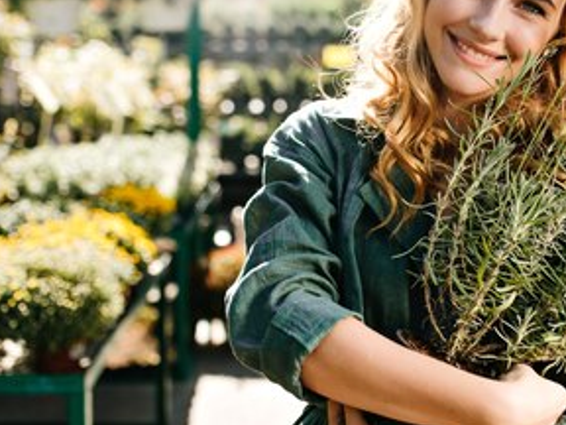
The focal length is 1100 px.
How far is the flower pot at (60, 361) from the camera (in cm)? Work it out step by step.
Endpoints: (34, 364), (85, 358)
Real size ≈ 13.7 cm
Size in the image = √((85 - 34)² + (364 - 358)²) = 51 px
Distance from the camera = focal length × real size / size in the image = 1100 × 13.7 / 51 = 295.5 cm
